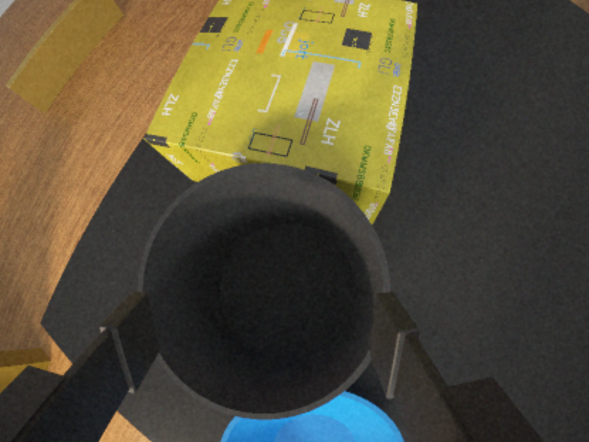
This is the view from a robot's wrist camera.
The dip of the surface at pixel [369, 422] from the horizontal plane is 49°.
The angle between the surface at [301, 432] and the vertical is 90°.
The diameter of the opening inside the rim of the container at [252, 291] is 118 millimeters.
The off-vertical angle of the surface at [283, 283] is 90°.
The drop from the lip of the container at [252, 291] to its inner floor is 109 millimeters.
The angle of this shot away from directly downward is 14°.
